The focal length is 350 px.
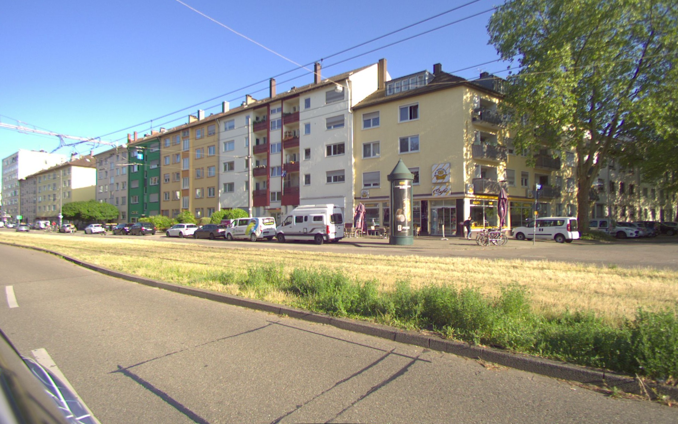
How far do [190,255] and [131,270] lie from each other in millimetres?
5190

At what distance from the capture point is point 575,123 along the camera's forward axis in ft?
95.1

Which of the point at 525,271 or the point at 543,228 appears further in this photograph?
the point at 543,228

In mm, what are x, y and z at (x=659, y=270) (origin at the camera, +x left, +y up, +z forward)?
(-9467, -1668, 10229)

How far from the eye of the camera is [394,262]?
12.0 m

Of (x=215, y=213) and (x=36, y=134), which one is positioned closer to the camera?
(x=36, y=134)

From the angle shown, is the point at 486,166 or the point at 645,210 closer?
the point at 486,166

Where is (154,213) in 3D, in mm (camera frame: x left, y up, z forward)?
(30380, -482, 59750)

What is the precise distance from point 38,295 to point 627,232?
41.0 m

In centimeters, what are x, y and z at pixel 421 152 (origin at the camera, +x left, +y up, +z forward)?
(-768, 496, 3102)

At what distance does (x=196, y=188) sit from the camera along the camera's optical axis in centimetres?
5196

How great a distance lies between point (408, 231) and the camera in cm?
2203

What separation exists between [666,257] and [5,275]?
935 inches

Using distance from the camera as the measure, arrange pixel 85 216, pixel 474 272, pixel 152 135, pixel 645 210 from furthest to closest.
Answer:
pixel 152 135 > pixel 85 216 > pixel 645 210 > pixel 474 272

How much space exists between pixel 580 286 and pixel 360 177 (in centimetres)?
2840

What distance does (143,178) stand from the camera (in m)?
63.3

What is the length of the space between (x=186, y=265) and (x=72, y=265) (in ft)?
15.3

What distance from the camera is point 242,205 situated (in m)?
45.3

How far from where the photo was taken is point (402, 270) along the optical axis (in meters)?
9.77

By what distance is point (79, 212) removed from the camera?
63770mm

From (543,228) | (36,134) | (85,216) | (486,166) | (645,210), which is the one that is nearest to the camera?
(36,134)

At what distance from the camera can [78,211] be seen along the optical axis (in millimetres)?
63821

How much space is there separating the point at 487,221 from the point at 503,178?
399cm
